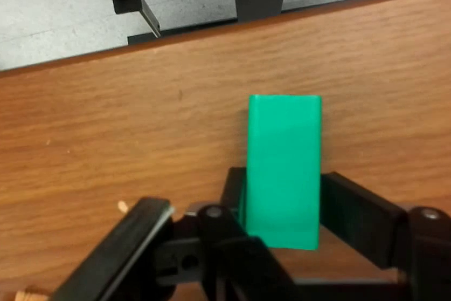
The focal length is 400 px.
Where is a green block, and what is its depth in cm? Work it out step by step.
Position in the image: (284, 116)
Endpoints: (246, 170), (319, 172)
Size in pixels = sqrt((319 - 246)^2 + (172 - 170)^2) = 73 px
True size: about 3.0 cm
Distance = focal length * true size / size in pixels = 400 * 3.0 / 73 = 16.4 cm
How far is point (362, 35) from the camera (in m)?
0.186
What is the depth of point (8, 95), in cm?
20.4
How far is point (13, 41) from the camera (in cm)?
99.3
